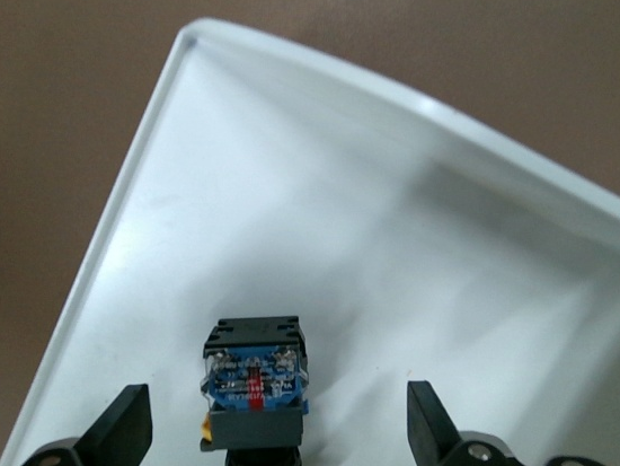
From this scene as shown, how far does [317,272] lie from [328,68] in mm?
90

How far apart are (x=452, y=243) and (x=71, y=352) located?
165 millimetres

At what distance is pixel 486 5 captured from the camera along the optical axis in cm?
23.2

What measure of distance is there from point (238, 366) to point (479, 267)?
0.110 m

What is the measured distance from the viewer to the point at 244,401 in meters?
0.155

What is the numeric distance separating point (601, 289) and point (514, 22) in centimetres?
14.6

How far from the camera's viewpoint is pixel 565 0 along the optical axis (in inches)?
9.16

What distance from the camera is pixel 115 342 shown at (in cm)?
17.9

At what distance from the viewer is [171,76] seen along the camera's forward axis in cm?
15.9

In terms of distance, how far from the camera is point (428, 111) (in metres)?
0.112

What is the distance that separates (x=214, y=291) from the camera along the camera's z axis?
181mm

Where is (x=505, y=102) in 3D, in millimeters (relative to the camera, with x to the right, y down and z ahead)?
(108, -72, 241)

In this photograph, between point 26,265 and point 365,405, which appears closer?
point 365,405

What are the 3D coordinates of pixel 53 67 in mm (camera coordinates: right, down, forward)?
(-136, -88, 228)

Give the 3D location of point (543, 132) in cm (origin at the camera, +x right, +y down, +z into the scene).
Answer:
(13.2, -5.6, 24.4)

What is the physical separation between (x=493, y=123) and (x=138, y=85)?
0.640ft

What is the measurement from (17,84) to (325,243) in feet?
0.614

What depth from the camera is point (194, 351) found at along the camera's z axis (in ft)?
0.608

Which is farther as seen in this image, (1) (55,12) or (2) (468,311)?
(1) (55,12)

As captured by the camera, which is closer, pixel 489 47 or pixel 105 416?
pixel 105 416

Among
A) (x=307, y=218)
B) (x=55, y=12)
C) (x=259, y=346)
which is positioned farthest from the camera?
(x=55, y=12)

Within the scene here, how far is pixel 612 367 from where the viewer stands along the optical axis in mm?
184

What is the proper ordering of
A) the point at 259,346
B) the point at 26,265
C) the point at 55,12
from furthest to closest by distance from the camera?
the point at 26,265
the point at 55,12
the point at 259,346
